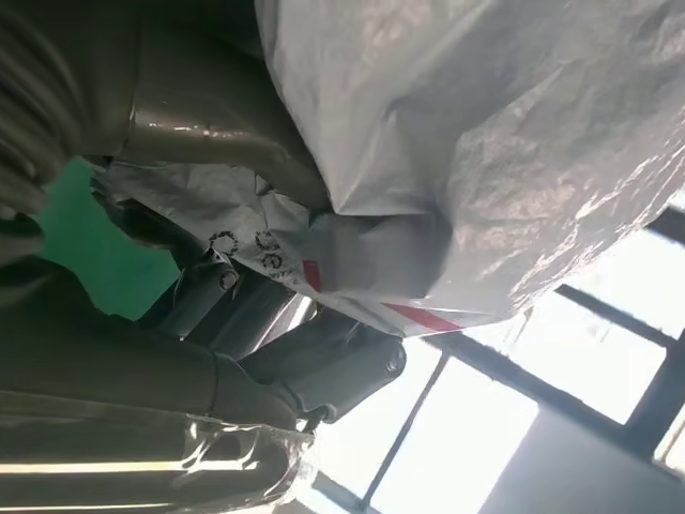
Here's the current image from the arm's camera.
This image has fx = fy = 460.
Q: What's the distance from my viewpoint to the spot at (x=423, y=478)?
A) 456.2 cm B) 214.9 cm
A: B
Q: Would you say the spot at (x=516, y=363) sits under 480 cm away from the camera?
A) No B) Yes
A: B
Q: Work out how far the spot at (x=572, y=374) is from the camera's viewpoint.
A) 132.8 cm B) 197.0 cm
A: B
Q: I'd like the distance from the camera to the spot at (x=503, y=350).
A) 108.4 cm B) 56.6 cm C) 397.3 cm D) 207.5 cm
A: D
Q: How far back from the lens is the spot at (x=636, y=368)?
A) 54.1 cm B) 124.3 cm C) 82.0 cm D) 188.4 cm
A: D
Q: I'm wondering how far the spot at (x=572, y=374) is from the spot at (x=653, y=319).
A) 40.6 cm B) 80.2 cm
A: A
